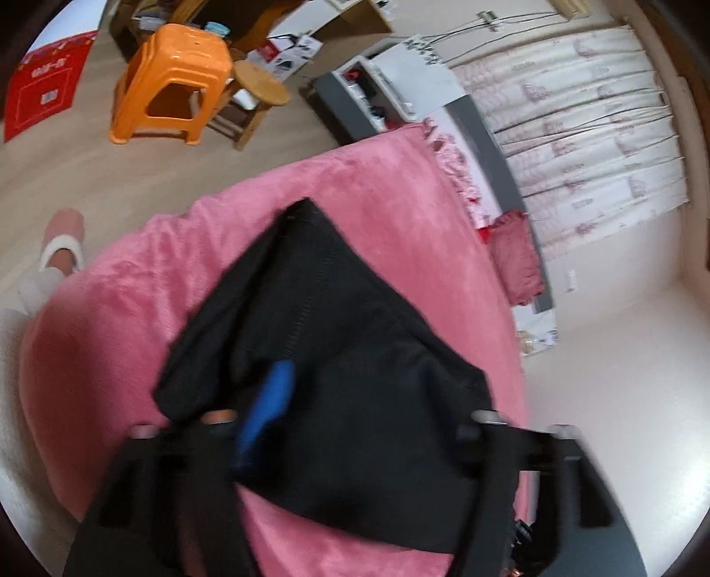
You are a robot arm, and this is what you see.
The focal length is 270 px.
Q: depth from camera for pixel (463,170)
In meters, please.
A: It's about 1.335 meters away.
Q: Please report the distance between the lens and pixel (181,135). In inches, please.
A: Roughly 24.1 inches.
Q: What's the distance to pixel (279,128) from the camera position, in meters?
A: It's roughly 1.056 meters from the lens.
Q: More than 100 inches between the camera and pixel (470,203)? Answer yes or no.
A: No
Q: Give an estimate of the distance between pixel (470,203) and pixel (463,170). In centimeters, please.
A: Approximately 21.4 centimeters.
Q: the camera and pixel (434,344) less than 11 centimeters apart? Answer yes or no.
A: No
